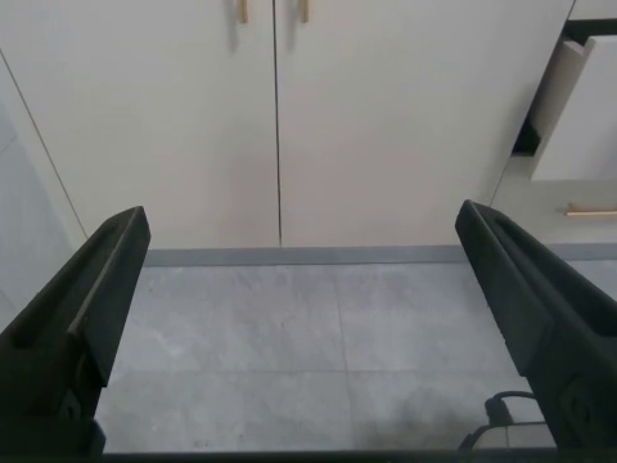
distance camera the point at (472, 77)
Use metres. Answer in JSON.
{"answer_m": 0.655}

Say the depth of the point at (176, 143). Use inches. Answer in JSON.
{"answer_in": 27.3}

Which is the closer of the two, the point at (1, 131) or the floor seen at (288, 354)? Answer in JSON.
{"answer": "point at (1, 131)"}

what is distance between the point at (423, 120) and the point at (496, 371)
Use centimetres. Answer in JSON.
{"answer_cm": 48.9}

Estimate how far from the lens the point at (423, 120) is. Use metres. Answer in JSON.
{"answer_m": 0.699}

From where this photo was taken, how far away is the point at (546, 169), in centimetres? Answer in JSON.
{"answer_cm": 71.6}

